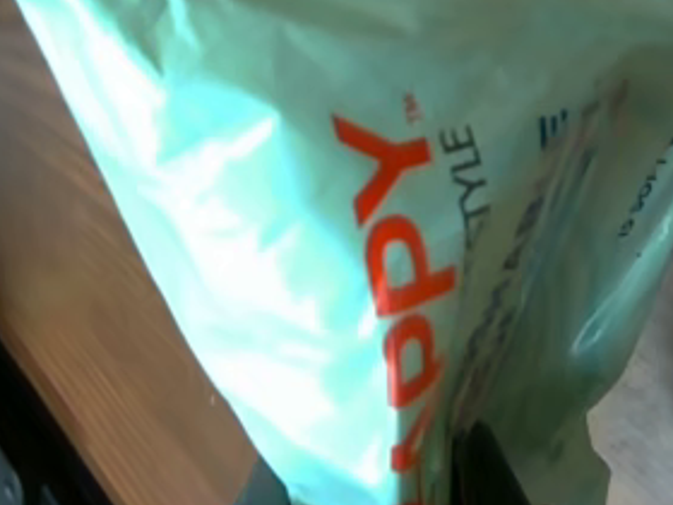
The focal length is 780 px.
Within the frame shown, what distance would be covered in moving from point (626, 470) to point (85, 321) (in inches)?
9.47

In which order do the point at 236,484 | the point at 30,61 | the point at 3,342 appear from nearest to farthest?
the point at 236,484 < the point at 30,61 < the point at 3,342

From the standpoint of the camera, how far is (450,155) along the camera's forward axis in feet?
0.211

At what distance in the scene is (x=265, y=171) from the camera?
6.1 cm

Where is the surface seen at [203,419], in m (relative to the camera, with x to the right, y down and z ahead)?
(-0.046, 0.058, 0.281)

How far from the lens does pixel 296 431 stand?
0.070 m

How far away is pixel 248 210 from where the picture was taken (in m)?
0.063

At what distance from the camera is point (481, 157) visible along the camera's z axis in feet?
0.216

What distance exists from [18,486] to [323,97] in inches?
14.34

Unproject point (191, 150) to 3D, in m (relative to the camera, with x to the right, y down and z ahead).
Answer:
(-0.012, -0.008, 0.063)

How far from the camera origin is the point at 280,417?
71 mm

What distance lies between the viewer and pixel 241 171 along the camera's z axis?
0.203 feet

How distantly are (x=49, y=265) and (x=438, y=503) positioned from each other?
0.998 ft

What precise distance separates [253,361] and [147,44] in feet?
0.093

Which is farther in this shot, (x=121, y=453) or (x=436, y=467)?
(x=121, y=453)

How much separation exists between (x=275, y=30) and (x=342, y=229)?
0.017 metres

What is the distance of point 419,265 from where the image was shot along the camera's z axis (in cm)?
6.3

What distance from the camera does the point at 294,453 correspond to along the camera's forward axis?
0.234 ft

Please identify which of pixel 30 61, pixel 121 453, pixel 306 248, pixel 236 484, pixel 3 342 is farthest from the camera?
pixel 3 342

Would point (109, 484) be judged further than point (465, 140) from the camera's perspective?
Yes

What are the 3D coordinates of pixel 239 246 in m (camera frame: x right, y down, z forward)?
(-0.008, -0.001, 0.065)
